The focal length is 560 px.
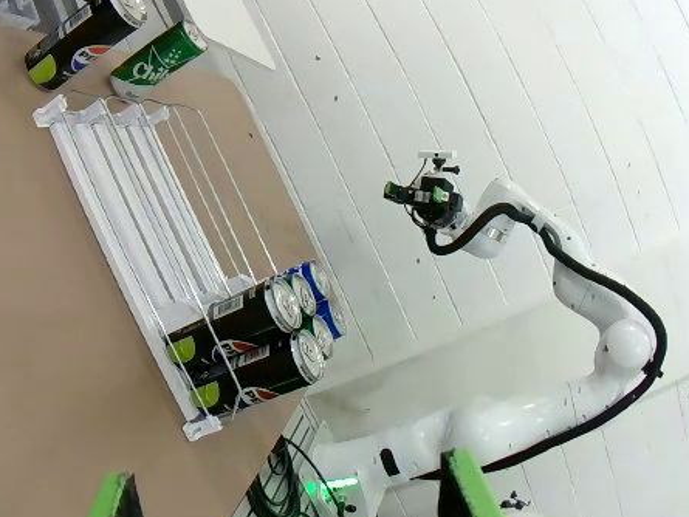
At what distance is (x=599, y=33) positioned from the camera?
1.819 m

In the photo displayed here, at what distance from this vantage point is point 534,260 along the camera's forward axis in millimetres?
2065

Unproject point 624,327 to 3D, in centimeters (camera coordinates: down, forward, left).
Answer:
(11.1, 88.3, -48.5)

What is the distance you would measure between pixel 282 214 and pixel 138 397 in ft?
2.094

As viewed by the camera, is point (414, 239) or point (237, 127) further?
point (414, 239)

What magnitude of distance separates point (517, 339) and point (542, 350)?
0.117 m

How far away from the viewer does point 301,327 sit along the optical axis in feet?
1.876

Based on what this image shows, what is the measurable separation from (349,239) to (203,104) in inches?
49.91

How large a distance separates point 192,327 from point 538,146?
5.679 ft

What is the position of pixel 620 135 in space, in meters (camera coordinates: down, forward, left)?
(-0.472, 1.906, -1.034)

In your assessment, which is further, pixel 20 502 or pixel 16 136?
pixel 16 136

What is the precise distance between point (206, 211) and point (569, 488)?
2340mm

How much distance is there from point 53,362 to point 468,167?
180.5cm

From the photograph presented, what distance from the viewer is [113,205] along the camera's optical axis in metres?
0.566

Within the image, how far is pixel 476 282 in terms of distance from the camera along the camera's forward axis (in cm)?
212.0

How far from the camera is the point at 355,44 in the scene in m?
1.960

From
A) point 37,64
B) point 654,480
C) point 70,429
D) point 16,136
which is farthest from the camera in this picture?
point 654,480

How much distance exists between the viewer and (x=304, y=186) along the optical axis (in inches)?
83.92

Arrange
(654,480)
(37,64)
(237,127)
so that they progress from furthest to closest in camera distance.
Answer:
(654,480), (237,127), (37,64)

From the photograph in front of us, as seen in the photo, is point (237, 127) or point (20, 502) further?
point (237, 127)

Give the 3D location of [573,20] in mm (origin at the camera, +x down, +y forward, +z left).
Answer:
(-877, 1824, -845)

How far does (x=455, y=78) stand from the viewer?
1.944 metres

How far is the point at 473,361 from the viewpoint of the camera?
220.1 centimetres
